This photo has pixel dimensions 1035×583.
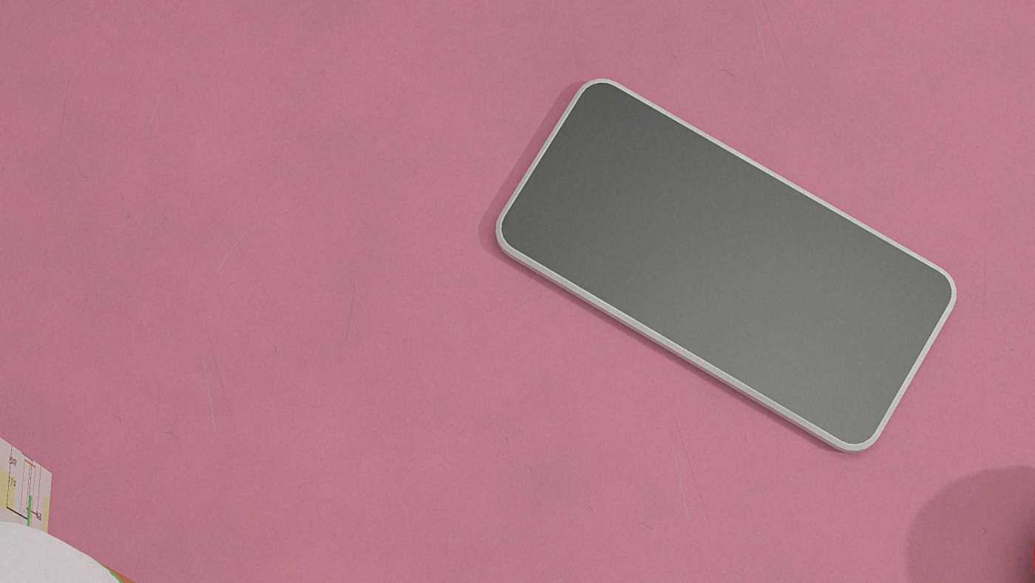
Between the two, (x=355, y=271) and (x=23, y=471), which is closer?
(x=23, y=471)

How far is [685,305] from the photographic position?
2.498ft

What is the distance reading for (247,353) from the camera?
76.7 centimetres

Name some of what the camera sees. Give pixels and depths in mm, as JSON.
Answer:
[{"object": "phone", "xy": [727, 265], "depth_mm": 765}]

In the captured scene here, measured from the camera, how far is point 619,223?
2.521ft

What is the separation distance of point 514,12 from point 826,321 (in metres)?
0.16

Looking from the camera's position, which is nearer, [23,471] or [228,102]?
[23,471]

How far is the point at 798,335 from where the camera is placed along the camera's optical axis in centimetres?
75.9

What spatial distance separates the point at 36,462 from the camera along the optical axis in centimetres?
75.8

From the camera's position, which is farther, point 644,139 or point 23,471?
point 644,139

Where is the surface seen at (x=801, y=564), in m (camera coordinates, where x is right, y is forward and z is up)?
(0.098, 0.749, -0.094)

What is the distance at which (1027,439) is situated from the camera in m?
0.76

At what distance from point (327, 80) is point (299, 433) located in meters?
0.13

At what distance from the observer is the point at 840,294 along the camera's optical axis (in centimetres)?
76.2

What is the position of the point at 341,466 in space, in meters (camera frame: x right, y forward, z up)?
(-0.062, 0.757, -0.061)

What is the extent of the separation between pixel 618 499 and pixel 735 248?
9.8 centimetres

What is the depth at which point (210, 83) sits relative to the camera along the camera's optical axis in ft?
2.59

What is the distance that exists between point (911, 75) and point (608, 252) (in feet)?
0.43
